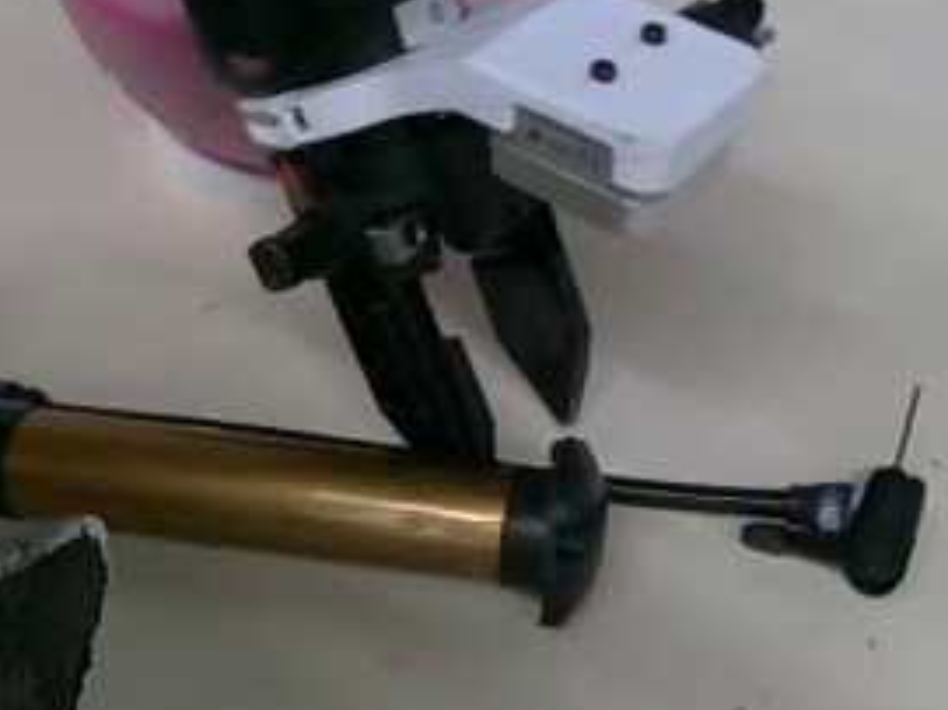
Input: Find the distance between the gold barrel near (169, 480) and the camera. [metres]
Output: roughly 0.335 metres
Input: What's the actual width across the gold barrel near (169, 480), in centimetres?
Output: roughly 2.7 centimetres
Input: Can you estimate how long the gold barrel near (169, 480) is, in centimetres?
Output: roughly 12.4 centimetres
